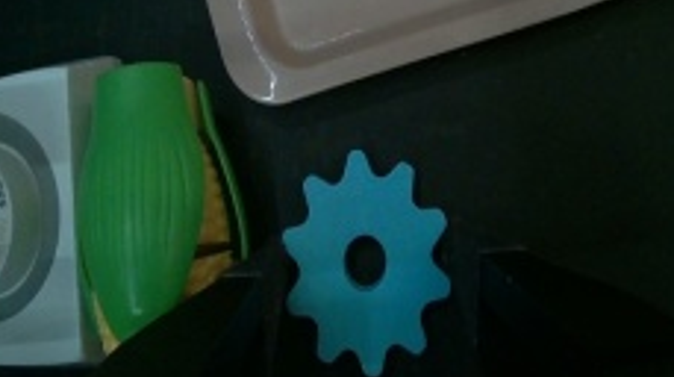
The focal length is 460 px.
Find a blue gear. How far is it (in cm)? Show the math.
Position in the image: (369, 322)
Edge pixels: (303, 266), (432, 260)
Apparent span = √((432 - 303)² + (266 - 260)²) = 129 px
Real span ≈ 4.0 cm
Depth = focal length · real span / apparent span = 460 · 4.0 / 129 = 14.3 cm
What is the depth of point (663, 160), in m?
0.14
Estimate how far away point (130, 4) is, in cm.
15.2
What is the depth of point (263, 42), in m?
0.14
